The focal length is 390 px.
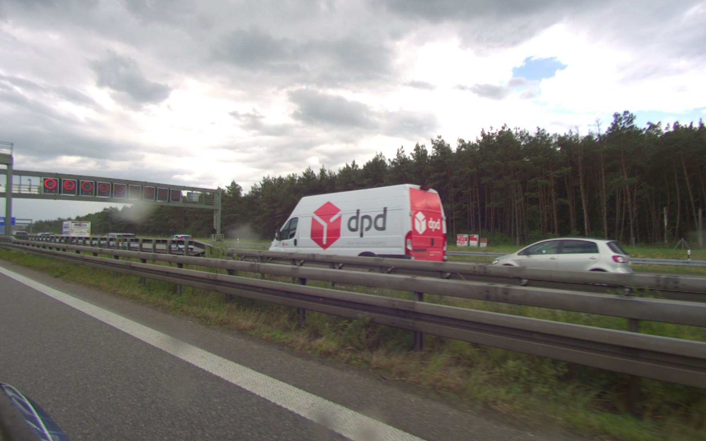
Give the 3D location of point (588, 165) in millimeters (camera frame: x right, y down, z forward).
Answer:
(28710, -6473, 48100)

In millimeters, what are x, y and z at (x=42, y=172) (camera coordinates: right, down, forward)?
(-36078, -5373, 45050)

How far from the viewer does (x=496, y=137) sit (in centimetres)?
4934

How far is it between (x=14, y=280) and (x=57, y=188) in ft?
141

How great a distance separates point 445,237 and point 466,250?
0.56m

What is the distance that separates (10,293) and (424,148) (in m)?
48.7

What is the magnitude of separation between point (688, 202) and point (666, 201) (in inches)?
86.0

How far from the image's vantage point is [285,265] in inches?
396

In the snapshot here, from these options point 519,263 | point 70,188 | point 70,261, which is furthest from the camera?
point 70,188

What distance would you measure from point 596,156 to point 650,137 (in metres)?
8.26

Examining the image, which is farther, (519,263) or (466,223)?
(466,223)

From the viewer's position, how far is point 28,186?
44413 mm

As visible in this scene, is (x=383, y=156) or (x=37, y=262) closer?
(x=37, y=262)

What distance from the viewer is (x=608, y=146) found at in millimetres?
38400

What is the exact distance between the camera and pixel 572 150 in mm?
44686

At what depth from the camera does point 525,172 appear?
45.0 metres

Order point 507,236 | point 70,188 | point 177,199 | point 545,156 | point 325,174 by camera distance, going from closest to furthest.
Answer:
point 507,236, point 545,156, point 70,188, point 177,199, point 325,174

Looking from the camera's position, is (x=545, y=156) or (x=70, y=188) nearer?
(x=545, y=156)

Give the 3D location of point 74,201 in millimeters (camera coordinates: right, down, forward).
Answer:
(-33994, -2329, 47490)

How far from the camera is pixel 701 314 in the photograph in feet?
9.26

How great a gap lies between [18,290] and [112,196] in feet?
155

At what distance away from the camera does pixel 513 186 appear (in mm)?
47812

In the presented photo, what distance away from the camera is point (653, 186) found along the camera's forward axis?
39.2 meters
